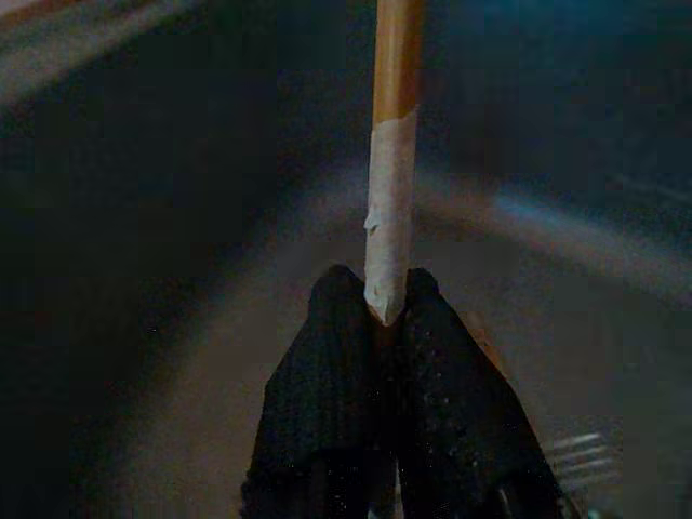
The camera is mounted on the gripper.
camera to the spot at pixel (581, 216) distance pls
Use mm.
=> roughly 303 mm
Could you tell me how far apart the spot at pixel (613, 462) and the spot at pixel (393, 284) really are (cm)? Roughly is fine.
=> roughly 24 cm
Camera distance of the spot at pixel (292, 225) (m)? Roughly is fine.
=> roughly 0.29 m
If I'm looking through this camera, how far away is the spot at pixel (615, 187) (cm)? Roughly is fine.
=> roughly 28 cm
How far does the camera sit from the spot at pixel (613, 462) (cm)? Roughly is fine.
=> roughly 24 cm
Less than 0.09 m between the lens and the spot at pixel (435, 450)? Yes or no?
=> yes
